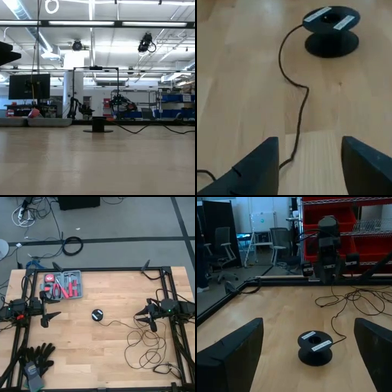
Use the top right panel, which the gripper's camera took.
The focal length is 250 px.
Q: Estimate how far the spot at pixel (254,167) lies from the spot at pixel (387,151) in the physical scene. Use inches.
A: 5.8 in.
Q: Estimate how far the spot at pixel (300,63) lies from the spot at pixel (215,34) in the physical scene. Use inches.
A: 6.2 in.
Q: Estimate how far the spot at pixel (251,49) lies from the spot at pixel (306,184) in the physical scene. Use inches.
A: 8.0 in.
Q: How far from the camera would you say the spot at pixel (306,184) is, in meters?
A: 0.181 m.
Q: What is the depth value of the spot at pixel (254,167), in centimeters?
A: 7.4 cm.
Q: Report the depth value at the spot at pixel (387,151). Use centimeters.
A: 19.3 cm.
